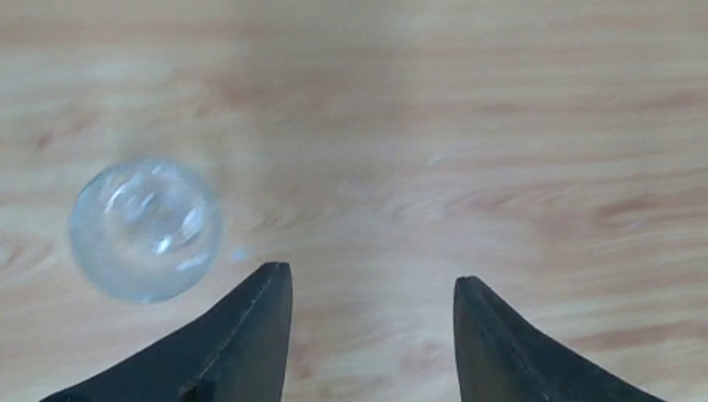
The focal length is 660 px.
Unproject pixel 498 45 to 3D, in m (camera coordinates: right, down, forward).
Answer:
(0.101, -0.108, 0.456)

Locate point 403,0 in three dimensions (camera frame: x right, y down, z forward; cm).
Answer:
(3.4, -13.4, 44.1)

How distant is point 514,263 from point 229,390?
16.05 inches

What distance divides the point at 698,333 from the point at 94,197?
45.1 centimetres

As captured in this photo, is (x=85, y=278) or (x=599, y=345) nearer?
(x=85, y=278)

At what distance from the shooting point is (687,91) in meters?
0.488

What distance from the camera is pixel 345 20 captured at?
0.434 meters

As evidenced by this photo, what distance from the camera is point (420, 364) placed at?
0.463 metres

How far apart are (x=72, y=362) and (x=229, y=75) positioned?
205 millimetres

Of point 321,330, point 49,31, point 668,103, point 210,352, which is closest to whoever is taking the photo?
point 210,352

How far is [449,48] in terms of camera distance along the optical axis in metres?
0.450

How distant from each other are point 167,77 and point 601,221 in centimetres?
32.0

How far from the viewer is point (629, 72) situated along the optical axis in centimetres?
47.8

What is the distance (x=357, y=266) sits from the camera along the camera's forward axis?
449 millimetres

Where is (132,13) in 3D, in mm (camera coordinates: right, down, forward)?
(-136, -116, 409)

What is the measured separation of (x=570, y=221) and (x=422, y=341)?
0.139 metres

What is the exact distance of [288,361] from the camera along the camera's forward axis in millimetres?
444

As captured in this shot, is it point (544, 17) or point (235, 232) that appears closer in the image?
point (235, 232)

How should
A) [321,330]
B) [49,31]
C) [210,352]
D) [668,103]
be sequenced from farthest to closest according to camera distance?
[668,103], [321,330], [49,31], [210,352]

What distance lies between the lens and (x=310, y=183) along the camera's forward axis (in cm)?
43.8

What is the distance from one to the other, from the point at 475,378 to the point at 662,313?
452mm

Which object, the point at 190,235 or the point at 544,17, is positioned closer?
the point at 190,235

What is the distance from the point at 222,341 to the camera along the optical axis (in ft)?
0.315
